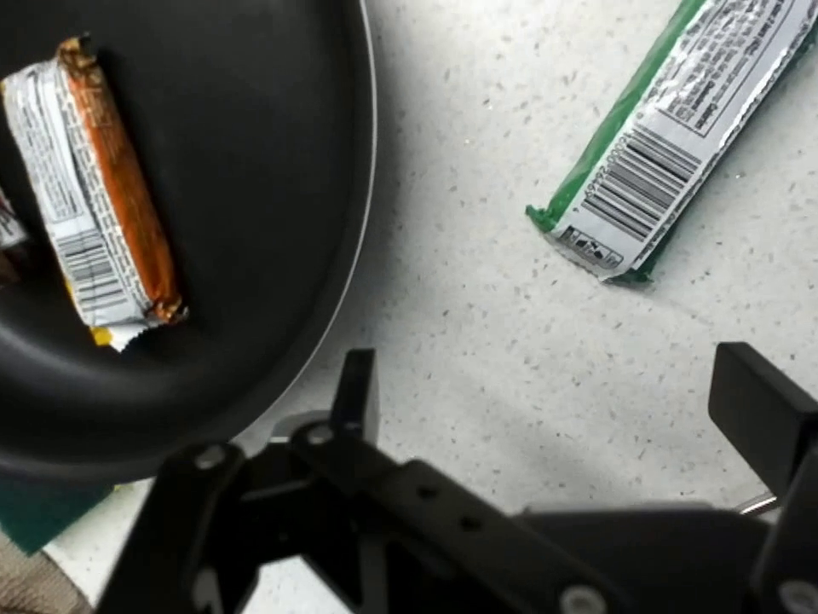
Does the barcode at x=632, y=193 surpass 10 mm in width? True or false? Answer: true
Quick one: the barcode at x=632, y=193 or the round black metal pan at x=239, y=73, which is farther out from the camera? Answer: the round black metal pan
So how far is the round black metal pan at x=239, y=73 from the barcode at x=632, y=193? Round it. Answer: 16 cm
